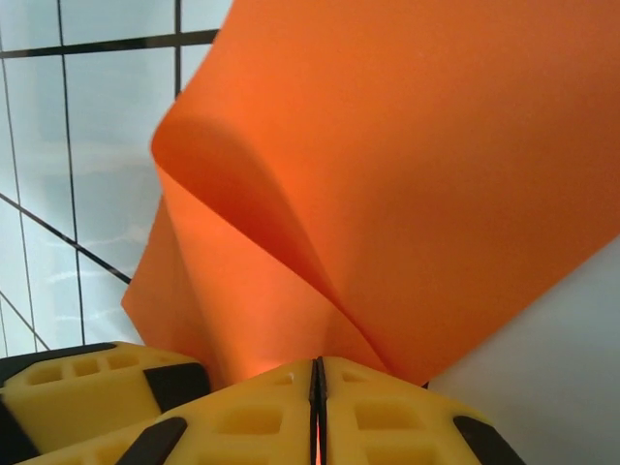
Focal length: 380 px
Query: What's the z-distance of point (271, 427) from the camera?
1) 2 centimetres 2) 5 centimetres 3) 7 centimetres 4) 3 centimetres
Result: 3
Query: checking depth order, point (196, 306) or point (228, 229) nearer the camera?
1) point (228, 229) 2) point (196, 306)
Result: 1
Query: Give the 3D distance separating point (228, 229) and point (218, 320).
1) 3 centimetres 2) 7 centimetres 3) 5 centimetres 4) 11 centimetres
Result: 1
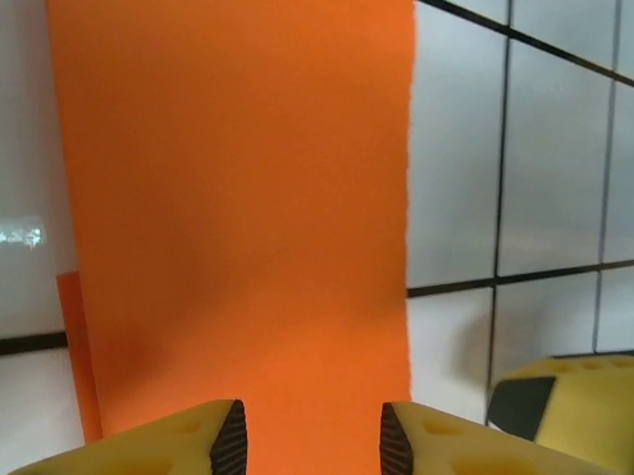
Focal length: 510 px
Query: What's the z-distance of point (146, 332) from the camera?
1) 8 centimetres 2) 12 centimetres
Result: 2
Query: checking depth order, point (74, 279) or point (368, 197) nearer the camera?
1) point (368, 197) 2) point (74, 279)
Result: 2
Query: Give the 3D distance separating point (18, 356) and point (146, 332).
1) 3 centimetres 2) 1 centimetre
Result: 1
